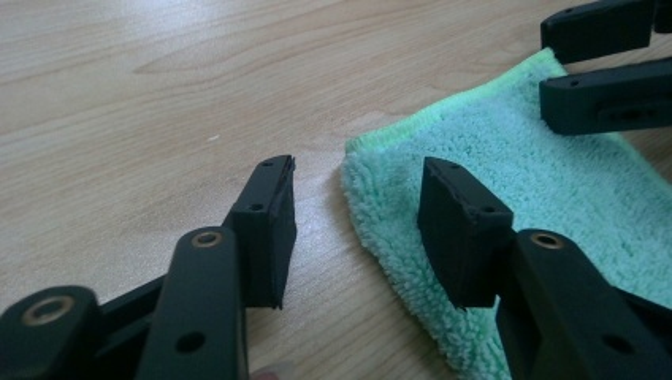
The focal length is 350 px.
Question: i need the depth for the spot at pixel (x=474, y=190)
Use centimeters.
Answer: 8.1 cm

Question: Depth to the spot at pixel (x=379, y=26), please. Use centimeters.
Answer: 15.8 cm

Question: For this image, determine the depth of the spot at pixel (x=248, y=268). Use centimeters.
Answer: 7.5 cm

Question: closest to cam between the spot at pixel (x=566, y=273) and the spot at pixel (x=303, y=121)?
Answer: the spot at pixel (x=566, y=273)

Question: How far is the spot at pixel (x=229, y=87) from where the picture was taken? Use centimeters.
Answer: 12.7 cm

